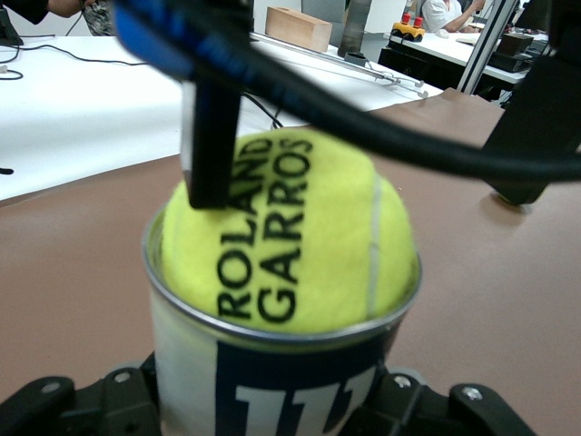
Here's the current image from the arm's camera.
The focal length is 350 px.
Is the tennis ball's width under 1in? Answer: no
